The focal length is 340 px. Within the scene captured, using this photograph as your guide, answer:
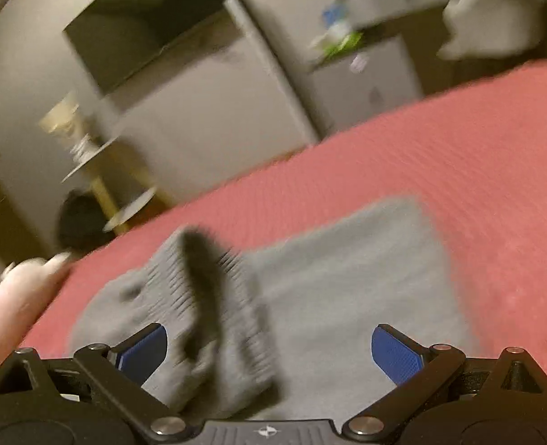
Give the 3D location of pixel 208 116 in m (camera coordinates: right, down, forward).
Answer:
(-0.399, -0.660, 2.004)

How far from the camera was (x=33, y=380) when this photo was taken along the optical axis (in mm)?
60

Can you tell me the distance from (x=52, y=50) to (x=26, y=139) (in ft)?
2.637

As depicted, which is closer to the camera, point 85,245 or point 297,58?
point 297,58

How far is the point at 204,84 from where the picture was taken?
1.895 meters

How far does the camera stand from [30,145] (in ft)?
7.159

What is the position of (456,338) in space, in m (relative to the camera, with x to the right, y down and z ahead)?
(0.114, 0.070, 0.178)

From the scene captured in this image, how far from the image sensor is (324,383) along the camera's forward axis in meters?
0.200

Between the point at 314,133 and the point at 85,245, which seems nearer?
the point at 314,133

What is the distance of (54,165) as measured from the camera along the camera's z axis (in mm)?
2265

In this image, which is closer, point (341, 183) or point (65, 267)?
point (341, 183)

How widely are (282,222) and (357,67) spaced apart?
117.2 cm

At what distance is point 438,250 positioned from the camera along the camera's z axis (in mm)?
242

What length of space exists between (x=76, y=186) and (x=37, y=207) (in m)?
0.651

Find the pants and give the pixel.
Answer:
[331, 299]

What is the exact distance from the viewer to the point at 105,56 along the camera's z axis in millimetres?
1738

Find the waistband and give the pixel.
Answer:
[210, 303]

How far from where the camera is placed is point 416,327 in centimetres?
20.1

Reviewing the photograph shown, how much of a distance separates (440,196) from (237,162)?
6.247ft
